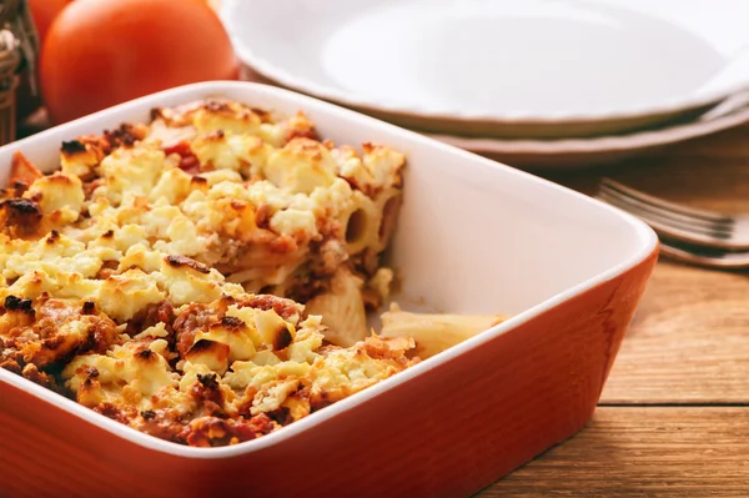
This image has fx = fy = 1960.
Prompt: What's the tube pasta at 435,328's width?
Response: Probably around 13 millimeters.

